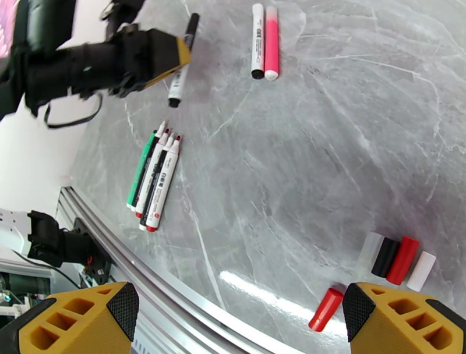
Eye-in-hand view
Q: To get to the white pen at <156, 208> in this view, which way must the pink pen at <272, 71> slide, left or right?
A: Left.
Q: Hey, are your fingertips off to the right of the red pen cap at <410, 245>? Return a boolean.
A: False
Q: To drag the red pen cap at <410, 245> across to the pink pen at <272, 71>, does it go up or down in the image?
A: Up.
Q: Ignoring horizontal offset, is the pink pen at <272, 71> down or up from the white pen at <156, 208> in the frame?
A: Up.
Q: To get the red pen cap at <410, 245> over to the white pen at <156, 208>, would it have to move closer to the camera or farther from the camera?
A: Farther.
